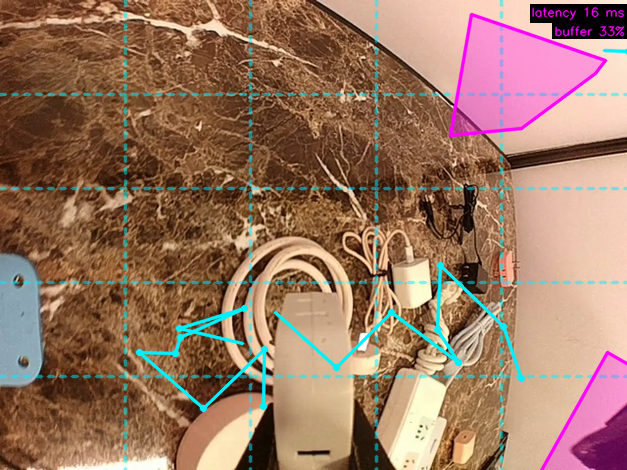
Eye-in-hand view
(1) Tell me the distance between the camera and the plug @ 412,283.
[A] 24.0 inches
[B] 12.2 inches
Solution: B
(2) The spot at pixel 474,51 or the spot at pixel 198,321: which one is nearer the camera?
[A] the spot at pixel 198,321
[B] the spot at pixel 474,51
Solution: A
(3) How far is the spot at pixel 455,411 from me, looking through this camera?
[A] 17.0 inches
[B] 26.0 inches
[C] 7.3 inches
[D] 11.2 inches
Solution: A
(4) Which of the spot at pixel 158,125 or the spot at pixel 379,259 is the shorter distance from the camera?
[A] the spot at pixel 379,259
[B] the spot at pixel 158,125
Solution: B
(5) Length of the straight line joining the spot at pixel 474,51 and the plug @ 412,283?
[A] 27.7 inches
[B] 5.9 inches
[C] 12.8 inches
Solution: C
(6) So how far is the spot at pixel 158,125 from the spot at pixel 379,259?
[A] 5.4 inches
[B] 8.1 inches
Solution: B
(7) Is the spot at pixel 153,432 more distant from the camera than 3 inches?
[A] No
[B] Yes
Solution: B
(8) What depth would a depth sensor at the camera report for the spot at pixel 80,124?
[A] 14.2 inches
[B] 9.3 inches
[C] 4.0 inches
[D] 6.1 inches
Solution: D
